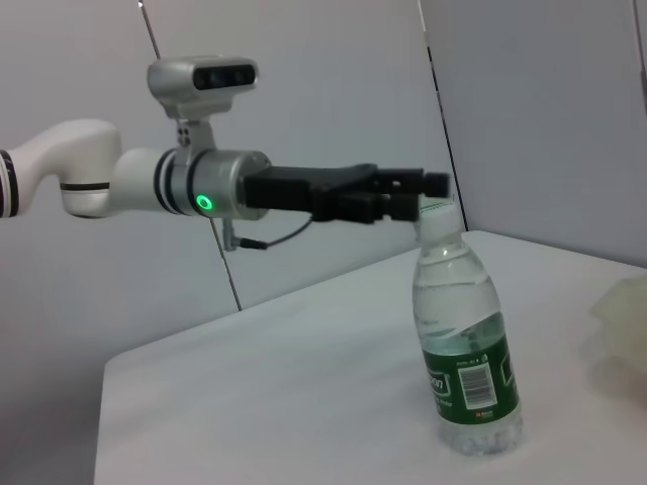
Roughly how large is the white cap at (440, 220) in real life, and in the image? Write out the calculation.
Physical size ≈ 2.8 cm
Opposite edges: (421, 224), (460, 216)
Size in pixels = √((460 − 421)² + (224 − 216)²) = 40 px
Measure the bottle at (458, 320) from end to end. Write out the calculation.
Physical size ≈ 17.6 cm
Opposite edges: (434, 204), (487, 454)
Size in pixels = √((487 − 434)² + (454 − 204)²) = 256 px
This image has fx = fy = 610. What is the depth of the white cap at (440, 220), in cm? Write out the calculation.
Depth = focal length × physical size / size in pixels = 610 × 2.8 / 40 = 42.7 cm
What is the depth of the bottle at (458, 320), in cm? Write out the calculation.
Depth = focal length × physical size / size in pixels = 610 × 17.6 / 256 = 41.9 cm
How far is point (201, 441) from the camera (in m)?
0.562
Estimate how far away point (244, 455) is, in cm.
52.0
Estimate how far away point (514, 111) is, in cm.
81.7
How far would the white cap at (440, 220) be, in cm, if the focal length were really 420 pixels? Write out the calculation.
Depth = focal length × physical size / size in pixels = 420 × 2.8 / 40 = 29.4 cm
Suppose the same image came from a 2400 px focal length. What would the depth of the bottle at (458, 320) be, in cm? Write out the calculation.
Depth = focal length × physical size / size in pixels = 2400 × 17.6 / 256 = 165.0 cm
